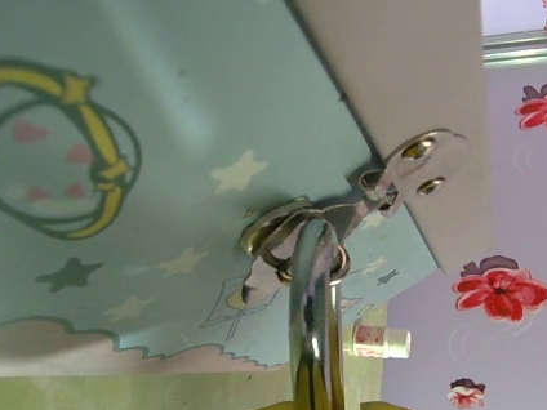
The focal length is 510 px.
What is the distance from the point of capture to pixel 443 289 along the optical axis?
65.9 centimetres

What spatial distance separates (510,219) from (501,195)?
3.8cm

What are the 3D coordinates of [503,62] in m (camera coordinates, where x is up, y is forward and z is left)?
(0.213, 0.737, -0.344)

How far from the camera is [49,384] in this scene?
0.535 ft

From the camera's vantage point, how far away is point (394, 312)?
672mm

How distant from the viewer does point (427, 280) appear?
2.196 feet

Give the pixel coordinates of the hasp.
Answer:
(409, 166)

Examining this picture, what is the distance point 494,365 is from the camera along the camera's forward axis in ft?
1.97

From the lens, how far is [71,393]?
0.560ft

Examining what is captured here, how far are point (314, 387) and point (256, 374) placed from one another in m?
0.24

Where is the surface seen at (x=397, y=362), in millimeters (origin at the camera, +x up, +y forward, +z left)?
(-209, 645, -164)

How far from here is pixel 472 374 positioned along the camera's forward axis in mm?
606

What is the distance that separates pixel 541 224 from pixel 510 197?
0.182 ft

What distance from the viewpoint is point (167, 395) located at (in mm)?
216
